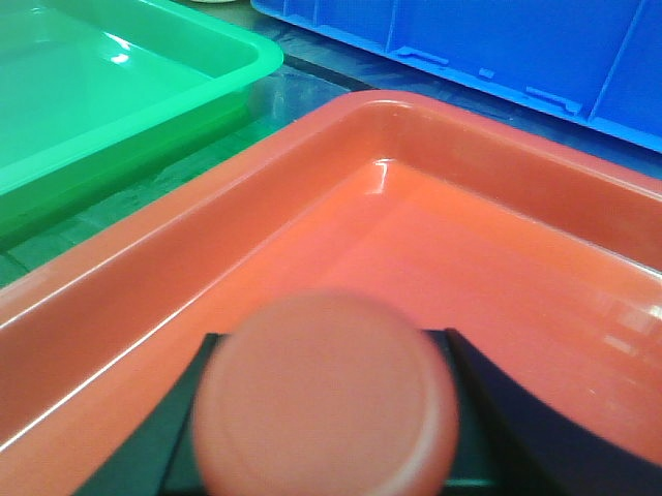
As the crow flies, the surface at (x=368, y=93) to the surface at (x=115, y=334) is 16 cm.
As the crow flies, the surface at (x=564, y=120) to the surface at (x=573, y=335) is 17 cm.
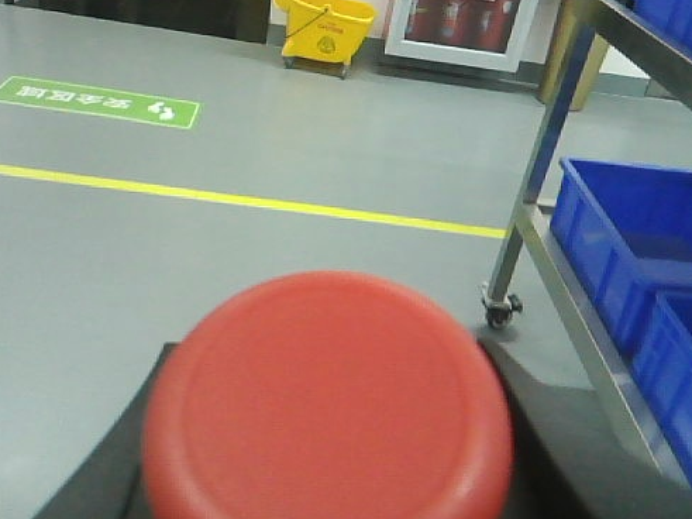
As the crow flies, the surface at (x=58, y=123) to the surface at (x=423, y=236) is 137 cm.
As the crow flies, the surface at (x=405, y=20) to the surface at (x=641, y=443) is 274 cm.
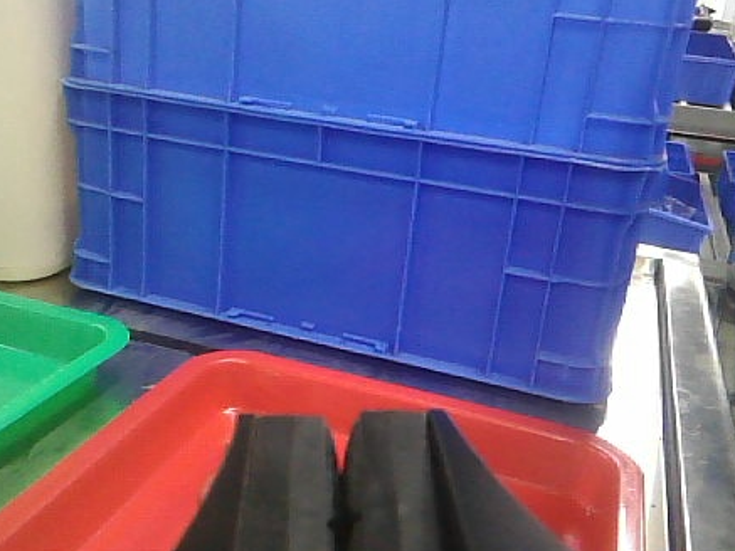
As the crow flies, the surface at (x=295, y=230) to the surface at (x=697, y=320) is 32 cm.
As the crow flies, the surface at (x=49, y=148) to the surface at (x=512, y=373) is 38 cm.
